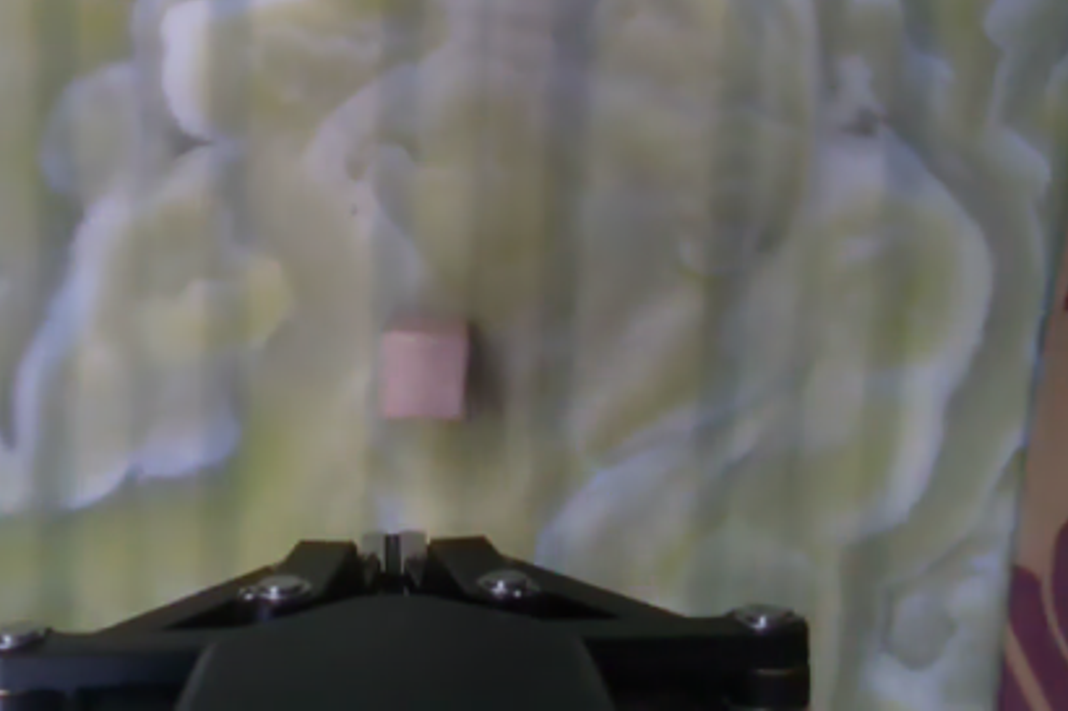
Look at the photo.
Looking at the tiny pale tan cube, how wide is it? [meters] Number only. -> 0.020
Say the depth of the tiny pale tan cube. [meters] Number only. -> 0.270
